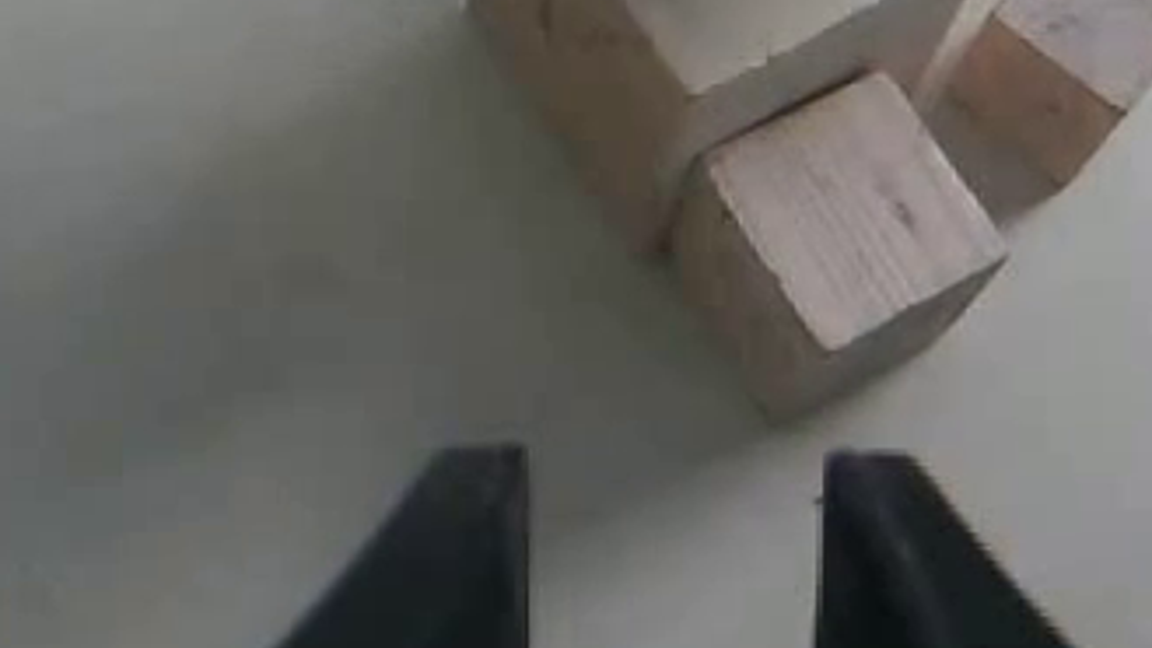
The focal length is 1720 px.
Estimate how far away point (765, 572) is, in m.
0.375
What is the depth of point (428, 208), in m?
0.404
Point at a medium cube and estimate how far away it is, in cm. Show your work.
Pixel: (838, 229)
Endpoints: (710, 318), (951, 162)
Size in the image = sqrt((951 - 710)**2 + (318 - 162)**2) = 287 px
True size ~ 6.5 cm
Depth = focal length * true size / size in the image = 1720 * 6.5 / 287 = 39.0 cm
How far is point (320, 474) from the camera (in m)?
0.371
